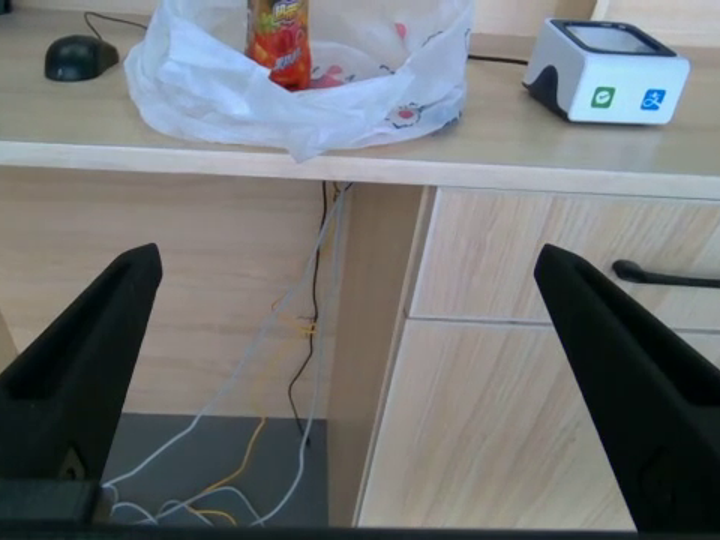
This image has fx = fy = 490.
Depth estimate for the point at (546, 464), please. (Unit: cm)

62 cm.

what is distance between the point at (299, 501) and the point at (546, 464)
(Unit: cm)

approx 70 cm

checking depth order, the point at (426, 87) or the point at (297, 425) nearer the camera?

The point at (426, 87), it seems.

closest to cam between the point at (315, 350) and the point at (227, 215)?

Pretty sure it's the point at (227, 215).

Please tell me the depth of the point at (33, 285) as seen from the camera. (Unit: cm)

It's roughly 100 cm from the lens.

